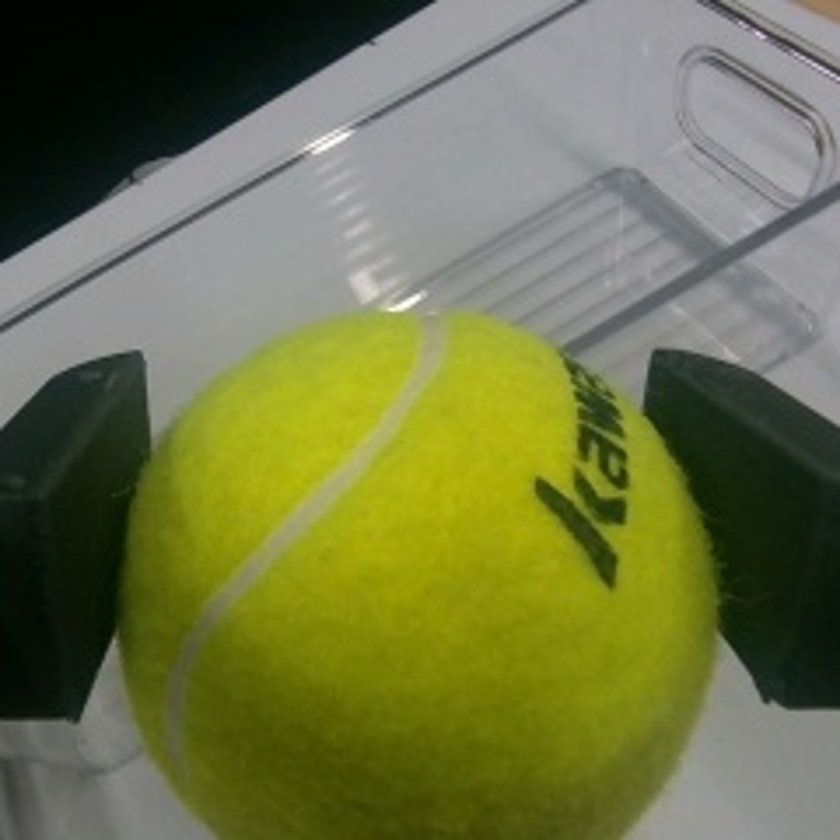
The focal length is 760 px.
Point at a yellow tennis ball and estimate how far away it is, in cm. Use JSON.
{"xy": [425, 579], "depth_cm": 6.5}
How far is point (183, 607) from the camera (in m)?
0.07
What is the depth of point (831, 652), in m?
0.07
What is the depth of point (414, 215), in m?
0.27
